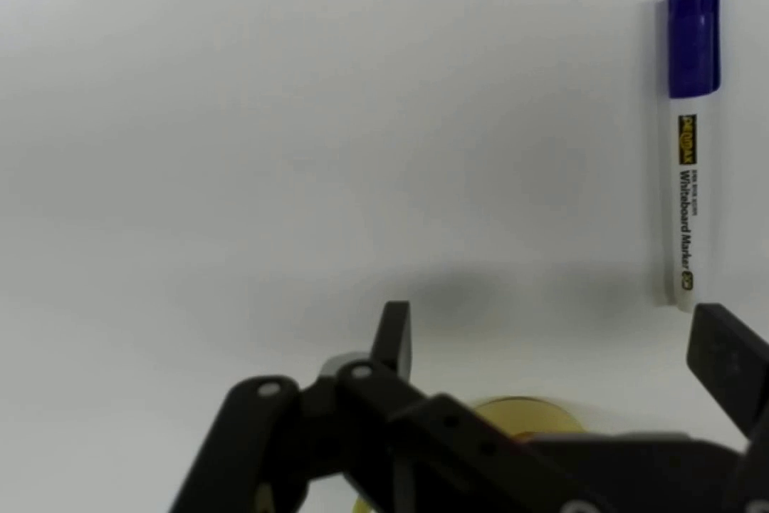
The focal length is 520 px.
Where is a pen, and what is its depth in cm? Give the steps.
Pixel: (695, 77)
Edges: (669, 156), (713, 156)
Apparent size = 713 - 669 = 44 px
Real size ≈ 1.8 cm
Depth = focal length · real size / apparent size = 520 · 1.8 / 44 = 21.3 cm
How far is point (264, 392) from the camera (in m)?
0.105
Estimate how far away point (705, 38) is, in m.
0.198
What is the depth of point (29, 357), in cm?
27.3
